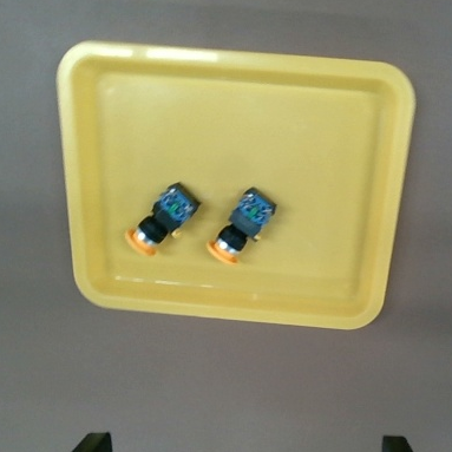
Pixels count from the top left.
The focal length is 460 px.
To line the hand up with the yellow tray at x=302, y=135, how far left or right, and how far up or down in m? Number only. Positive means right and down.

0.034, -0.168

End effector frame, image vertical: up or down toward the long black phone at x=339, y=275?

not found

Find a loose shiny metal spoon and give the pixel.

loose shiny metal spoon not found

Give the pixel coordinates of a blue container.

no blue container visible

